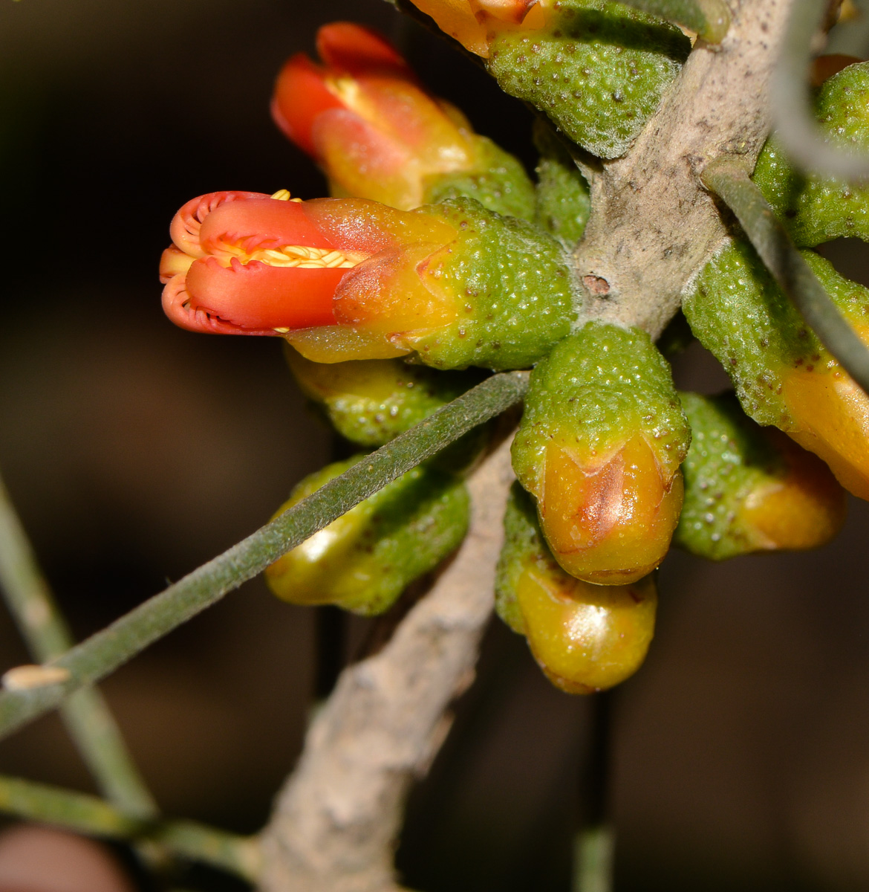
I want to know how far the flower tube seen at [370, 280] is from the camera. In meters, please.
Maybe 0.044 m.
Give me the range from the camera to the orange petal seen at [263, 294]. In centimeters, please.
Maybe 4.4 cm.
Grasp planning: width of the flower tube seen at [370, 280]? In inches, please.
Probably around 0.2 in.
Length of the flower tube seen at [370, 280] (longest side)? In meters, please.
0.013 m or so.
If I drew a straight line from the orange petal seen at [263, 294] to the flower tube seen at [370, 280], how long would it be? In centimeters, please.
approx 0.3 cm
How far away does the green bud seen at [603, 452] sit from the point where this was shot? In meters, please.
0.043 m from the camera.
